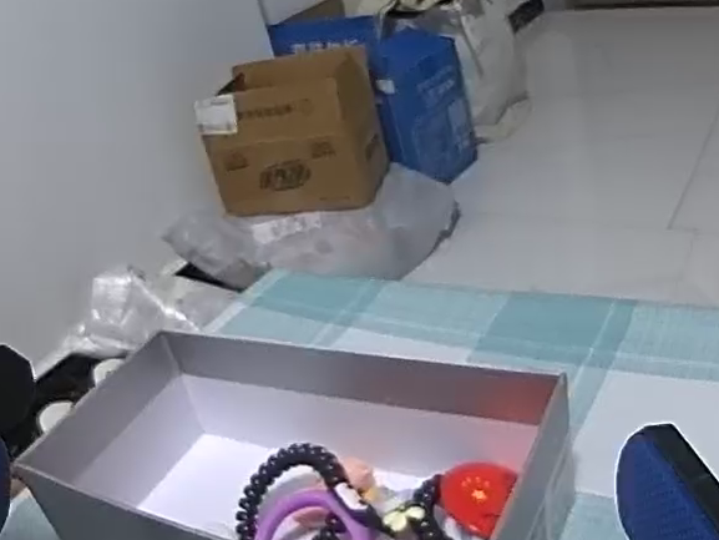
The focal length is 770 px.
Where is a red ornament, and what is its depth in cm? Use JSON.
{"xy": [471, 489], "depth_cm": 25.5}
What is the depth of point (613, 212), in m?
1.281
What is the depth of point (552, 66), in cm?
203.2
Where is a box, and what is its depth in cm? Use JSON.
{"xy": [153, 455], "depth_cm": 33.0}
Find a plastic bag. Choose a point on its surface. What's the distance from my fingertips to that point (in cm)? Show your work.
Where the fingertips would meet: pixel (324, 421), depth ≈ 12.9 cm
Plastic bag: pixel (381, 241), depth ≈ 121.4 cm
Ahead = object depth - fingertip depth = 121.4 - 12.9 = 108.5 cm
Right of the fingertips ≈ 10.0 cm
Down from the fingertips ≈ 1.3 cm
Distance = √(ahead² + right² + down²) = √(108.5² + 10.0² + 1.3²) = 109.0 cm
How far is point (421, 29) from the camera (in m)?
1.546
